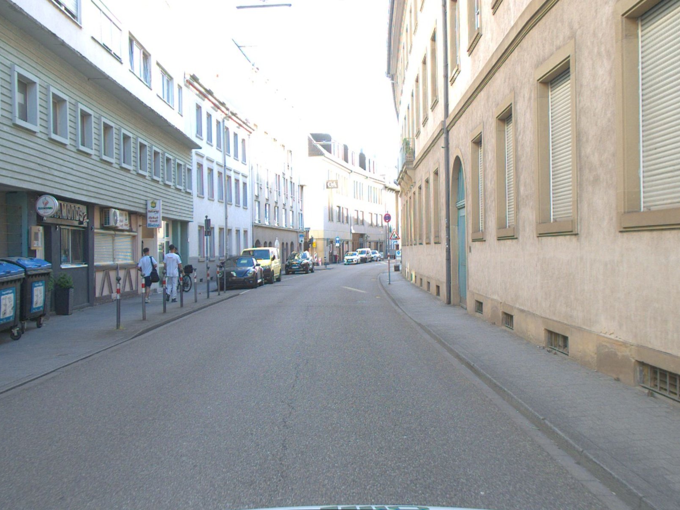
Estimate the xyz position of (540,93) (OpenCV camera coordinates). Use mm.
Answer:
(3016, -2315, 10324)

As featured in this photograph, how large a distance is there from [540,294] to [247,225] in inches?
1494

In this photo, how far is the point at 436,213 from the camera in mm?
22710

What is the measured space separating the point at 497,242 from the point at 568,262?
4199 millimetres

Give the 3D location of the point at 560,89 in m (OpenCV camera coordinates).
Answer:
(3.21, -2.30, 9.96)

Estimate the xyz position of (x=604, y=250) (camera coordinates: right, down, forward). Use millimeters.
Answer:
(3141, -54, 8153)

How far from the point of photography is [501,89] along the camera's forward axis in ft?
42.6

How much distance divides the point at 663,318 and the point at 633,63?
2643mm

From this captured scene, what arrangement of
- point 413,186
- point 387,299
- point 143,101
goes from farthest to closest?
point 413,186
point 143,101
point 387,299

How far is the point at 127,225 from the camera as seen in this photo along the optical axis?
919 inches

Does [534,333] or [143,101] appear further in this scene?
[143,101]

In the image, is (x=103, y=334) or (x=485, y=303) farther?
(x=485, y=303)

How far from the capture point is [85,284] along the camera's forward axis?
1984 centimetres

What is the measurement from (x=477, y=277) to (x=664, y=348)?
9.12 m

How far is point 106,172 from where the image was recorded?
20840 mm

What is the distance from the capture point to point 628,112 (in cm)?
743

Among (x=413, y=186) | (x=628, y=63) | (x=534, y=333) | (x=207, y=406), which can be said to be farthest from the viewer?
(x=413, y=186)

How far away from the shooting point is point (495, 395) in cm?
755

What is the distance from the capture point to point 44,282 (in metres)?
14.5

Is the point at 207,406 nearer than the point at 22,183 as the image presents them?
Yes

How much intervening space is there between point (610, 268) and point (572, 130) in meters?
2.34

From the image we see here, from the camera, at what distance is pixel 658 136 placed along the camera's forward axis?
7190mm

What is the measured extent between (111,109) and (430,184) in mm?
10794
